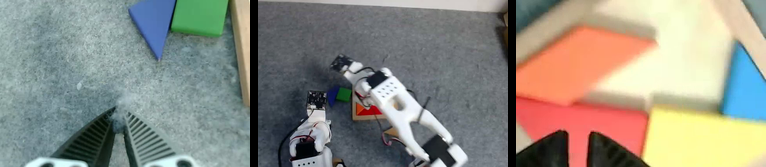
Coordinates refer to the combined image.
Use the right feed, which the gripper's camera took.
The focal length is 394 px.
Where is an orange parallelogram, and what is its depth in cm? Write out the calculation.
Position in the image: (574, 63)
Edges: (556, 39), (590, 90)
Span in pixels = sqrt((590 - 556)^2 + (90 - 39)^2) = 61 px
Real span: about 2.7 cm
Distance = focal length * real span / span in pixels = 394 * 2.7 / 61 = 17.4 cm
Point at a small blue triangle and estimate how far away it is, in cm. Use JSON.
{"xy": [749, 95], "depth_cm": 18.2}
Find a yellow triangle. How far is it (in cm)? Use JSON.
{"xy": [706, 148], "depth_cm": 18.4}
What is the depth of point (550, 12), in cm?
16.8
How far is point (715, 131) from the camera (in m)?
0.183
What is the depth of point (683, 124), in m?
0.181
